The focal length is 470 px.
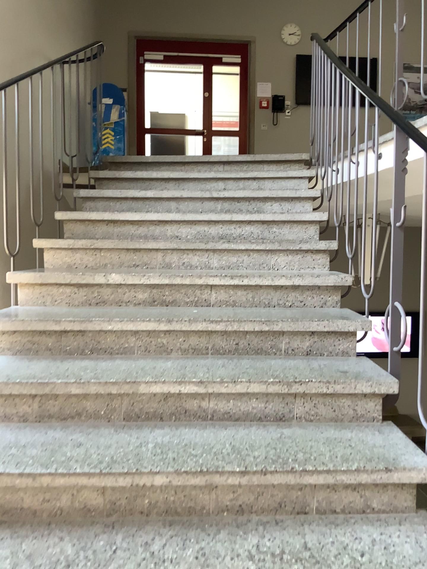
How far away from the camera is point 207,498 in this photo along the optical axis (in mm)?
1381

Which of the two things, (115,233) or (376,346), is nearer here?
(376,346)

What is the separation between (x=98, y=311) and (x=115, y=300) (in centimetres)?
13

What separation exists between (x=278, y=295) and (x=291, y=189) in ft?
3.78

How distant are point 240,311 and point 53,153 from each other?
2523 mm

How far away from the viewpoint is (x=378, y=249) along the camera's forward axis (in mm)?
1905

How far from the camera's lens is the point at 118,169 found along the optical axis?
3549 millimetres

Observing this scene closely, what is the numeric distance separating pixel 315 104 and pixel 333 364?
1903 millimetres

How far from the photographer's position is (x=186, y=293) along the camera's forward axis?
7.27ft

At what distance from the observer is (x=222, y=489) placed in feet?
4.50

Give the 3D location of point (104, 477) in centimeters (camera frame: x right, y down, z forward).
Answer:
(-30, 56, 133)

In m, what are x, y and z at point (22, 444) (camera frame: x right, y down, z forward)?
(-0.60, 0.52, 1.49)

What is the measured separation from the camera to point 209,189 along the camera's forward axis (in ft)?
10.4

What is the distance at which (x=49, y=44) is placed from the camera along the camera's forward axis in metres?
3.79

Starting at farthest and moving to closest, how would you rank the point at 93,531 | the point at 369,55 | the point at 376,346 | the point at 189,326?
1. the point at 369,55
2. the point at 189,326
3. the point at 376,346
4. the point at 93,531

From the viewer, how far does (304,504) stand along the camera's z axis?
138cm

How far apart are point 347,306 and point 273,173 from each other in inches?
57.6

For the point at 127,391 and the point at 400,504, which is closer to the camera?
the point at 400,504

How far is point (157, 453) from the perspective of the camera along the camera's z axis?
1.42 metres

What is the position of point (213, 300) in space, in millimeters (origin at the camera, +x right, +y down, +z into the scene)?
(4, 100, 2180)

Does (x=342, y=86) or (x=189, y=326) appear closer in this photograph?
(x=189, y=326)

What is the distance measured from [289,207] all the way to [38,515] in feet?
7.12

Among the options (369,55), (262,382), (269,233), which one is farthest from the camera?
(369,55)
